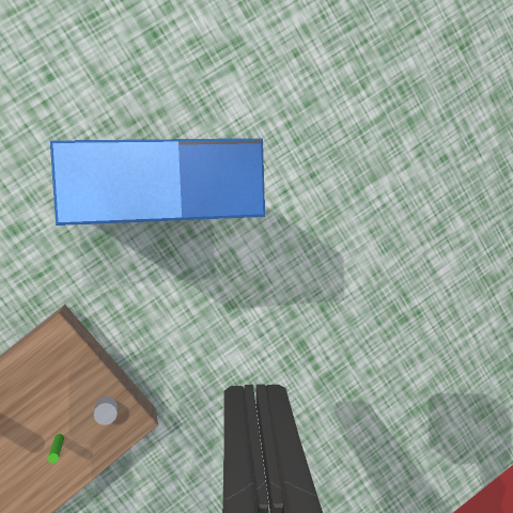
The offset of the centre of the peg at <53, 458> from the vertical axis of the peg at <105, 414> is 0.9 inches.
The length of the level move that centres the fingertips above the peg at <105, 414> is 2.2 inches.
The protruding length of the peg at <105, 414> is 0.3 inches.
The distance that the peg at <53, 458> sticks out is 0.7 inches.
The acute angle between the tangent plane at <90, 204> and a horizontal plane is 0 degrees.
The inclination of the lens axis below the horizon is 75 degrees.
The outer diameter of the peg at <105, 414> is 0.4 inches.
